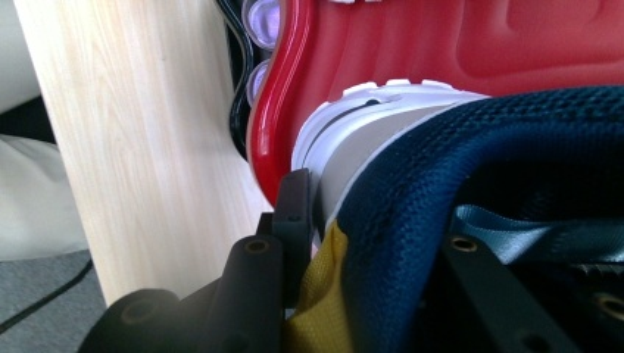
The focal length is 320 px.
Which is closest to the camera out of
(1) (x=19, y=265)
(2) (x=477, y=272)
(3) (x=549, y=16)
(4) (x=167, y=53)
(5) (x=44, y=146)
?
(2) (x=477, y=272)

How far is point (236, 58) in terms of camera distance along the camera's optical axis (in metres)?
0.440

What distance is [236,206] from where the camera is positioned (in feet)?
1.631

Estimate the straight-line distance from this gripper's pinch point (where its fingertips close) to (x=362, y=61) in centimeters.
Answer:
9.5

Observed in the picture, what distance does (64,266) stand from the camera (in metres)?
1.034

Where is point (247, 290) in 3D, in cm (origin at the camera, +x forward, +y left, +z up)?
(6.1, 1.2, -2.2)

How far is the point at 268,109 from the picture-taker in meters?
0.179

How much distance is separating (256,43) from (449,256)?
0.329m

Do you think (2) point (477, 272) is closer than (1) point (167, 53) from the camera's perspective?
Yes

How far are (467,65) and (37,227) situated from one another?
24.50 inches

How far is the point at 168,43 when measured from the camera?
0.425m

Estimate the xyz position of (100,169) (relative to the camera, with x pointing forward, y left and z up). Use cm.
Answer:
(43.5, 28.9, 0.9)

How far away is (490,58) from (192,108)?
0.391m

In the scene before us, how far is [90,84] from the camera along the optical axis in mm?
412

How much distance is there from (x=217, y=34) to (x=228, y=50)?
0.084 feet

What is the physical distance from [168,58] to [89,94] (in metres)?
0.112

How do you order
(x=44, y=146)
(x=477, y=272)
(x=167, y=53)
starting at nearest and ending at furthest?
1. (x=477, y=272)
2. (x=167, y=53)
3. (x=44, y=146)

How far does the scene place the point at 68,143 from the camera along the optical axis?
418 millimetres

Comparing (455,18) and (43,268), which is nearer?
(455,18)

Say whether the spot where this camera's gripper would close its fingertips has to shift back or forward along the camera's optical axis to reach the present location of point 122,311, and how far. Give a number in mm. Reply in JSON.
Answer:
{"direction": "back", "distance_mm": 53}

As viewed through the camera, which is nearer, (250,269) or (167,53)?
(250,269)

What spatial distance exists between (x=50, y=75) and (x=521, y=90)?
50.1 cm

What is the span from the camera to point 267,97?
0.584ft

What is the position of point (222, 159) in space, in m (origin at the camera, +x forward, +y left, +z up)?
(0.477, 0.132, 0.025)

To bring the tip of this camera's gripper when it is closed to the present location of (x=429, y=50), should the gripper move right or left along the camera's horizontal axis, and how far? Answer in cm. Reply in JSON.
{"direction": "right", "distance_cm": 5.2}

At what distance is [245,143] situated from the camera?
0.377 metres

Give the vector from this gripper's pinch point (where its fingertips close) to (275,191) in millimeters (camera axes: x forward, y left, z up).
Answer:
(72, 29, -3)
